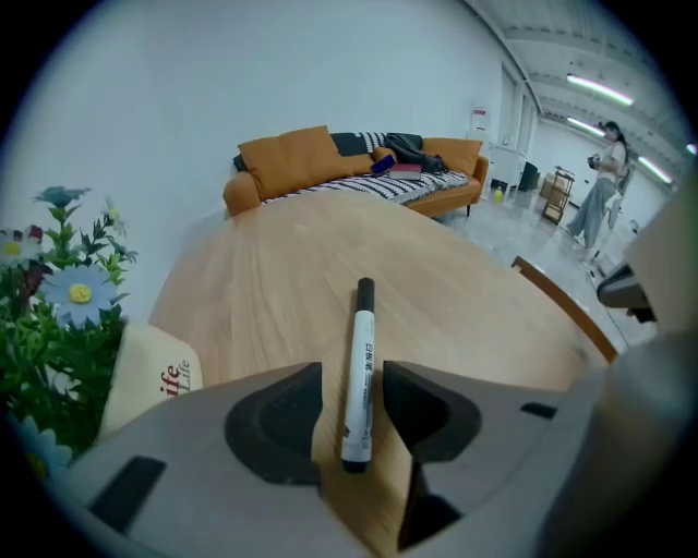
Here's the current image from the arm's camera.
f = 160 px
Query: Give me the depth of pixel (238, 267).
1) 21.4 centimeters
2) 152.5 centimeters
3) 41.2 centimeters
4) 79.3 centimeters
Result: 1) 21.4 centimeters
Query: The marker @ (358, 349) and the desk @ (284, 262): which of them is farther from the lens?
1) the marker
2) the desk
Result: 2) the desk
Query: Does the gap between the lens and pixel (488, 192) exceed 140 centimeters?
1) Yes
2) No
Result: 1) Yes
Query: Guess how far pixel (274, 152) is from the lens.
1) 66.1 centimeters
2) 190.8 centimeters
3) 324.3 centimeters
4) 112.3 centimeters
Result: 1) 66.1 centimeters
